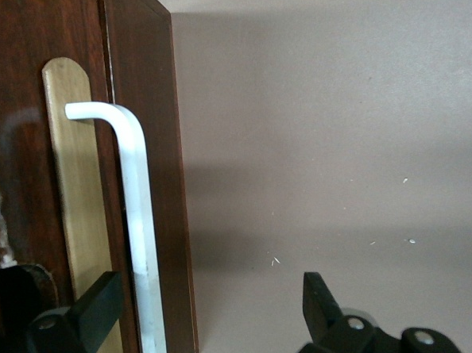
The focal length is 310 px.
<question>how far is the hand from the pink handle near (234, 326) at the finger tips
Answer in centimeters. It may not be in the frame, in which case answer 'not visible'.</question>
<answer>not visible</answer>
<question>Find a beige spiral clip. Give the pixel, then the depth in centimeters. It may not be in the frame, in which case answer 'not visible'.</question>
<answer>not visible</answer>
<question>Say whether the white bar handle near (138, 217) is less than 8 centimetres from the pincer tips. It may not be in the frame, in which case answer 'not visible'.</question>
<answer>Yep.</answer>
